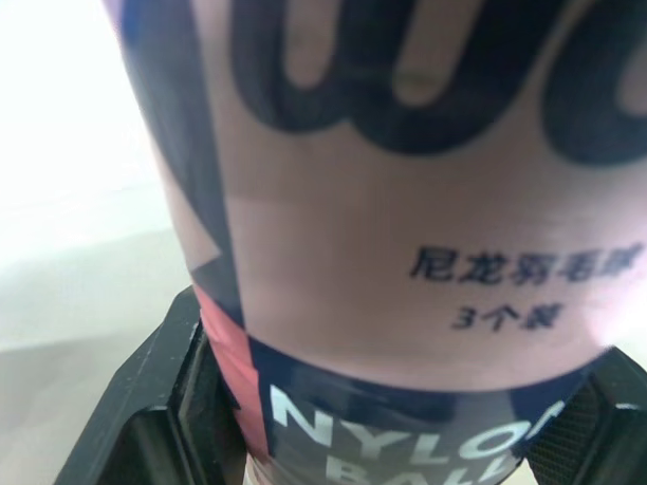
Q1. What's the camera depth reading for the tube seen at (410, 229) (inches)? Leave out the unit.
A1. 1.6

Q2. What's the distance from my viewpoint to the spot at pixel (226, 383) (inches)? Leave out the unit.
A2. 2.5

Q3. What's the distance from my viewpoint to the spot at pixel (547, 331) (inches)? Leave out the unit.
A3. 2.0

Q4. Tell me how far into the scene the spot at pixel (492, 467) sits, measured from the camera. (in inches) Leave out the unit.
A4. 2.5

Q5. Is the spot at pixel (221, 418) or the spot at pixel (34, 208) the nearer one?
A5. spot at pixel (221, 418)

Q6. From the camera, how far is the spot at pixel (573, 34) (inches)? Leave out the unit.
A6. 1.3

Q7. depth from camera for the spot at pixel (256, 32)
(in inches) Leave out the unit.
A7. 1.4

